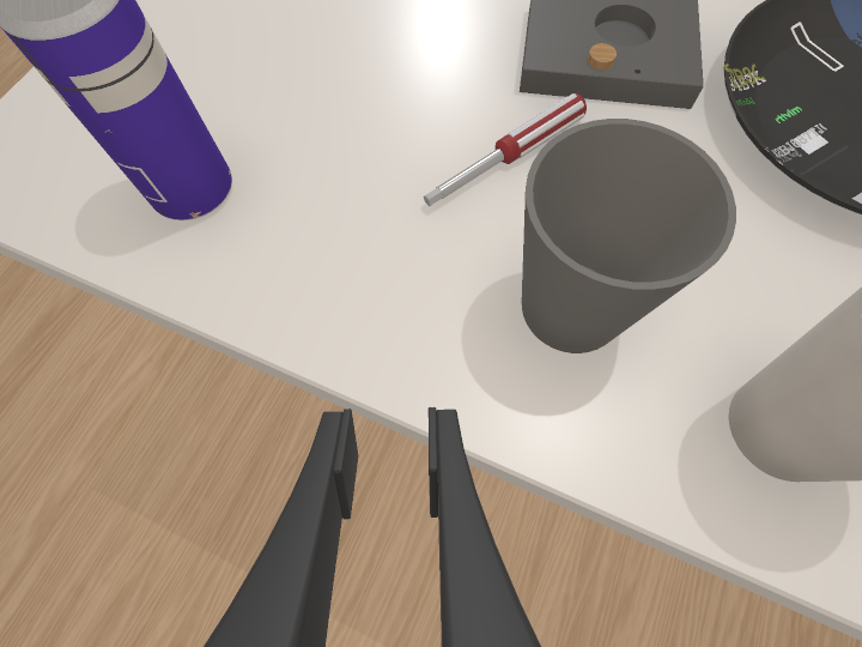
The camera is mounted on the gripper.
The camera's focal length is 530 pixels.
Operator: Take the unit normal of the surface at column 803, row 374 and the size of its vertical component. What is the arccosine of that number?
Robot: 84 degrees.
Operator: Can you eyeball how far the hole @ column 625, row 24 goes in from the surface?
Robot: 12 millimetres.
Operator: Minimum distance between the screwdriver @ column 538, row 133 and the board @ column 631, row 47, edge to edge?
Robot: 11 millimetres.
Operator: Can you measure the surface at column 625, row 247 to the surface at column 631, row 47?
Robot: 169 millimetres.
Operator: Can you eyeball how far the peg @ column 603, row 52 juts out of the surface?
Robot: 6 millimetres.
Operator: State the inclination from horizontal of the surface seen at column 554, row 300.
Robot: 83 degrees.
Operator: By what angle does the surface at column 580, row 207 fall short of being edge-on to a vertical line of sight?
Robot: 7 degrees.
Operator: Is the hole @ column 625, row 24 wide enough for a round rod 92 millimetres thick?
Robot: No.
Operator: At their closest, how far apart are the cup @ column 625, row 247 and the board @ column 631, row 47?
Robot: 128 millimetres.
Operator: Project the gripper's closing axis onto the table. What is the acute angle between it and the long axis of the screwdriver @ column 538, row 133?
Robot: 36 degrees.
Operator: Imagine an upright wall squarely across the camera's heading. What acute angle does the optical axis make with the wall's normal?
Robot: 67 degrees.
